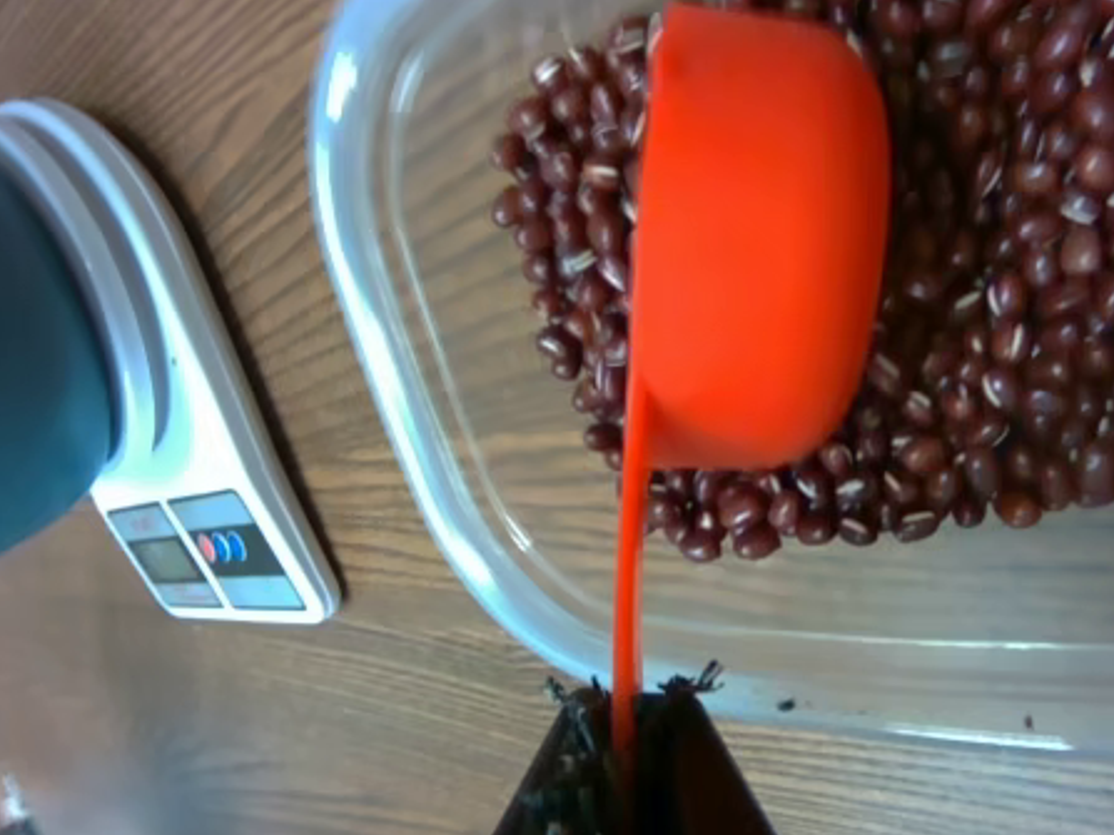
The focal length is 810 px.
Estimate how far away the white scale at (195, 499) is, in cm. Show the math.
Real span ~ 21.3 cm
Edge pixels: (24, 101), (249, 619)
Span in pixels = sqrt((249 - 24)**2 + (619 - 101)**2) = 565 px
Distance from the camera = focal length * real span / span in pixels = 810 * 21.3 / 565 = 30.5 cm
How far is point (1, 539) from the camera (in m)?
0.265
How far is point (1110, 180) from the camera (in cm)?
11.2
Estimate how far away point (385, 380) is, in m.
0.136
